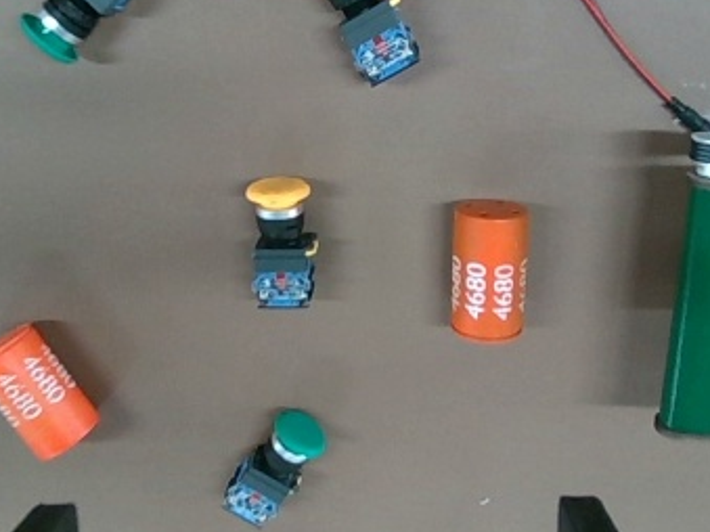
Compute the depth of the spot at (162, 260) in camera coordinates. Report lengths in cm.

Somewhere near 53.5 cm.

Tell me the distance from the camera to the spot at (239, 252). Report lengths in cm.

It's about 53.1 cm away.

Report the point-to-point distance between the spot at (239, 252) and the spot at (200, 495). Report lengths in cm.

Just about 19.0 cm.

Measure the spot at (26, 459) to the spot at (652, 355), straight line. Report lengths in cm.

They're about 44.4 cm apart.

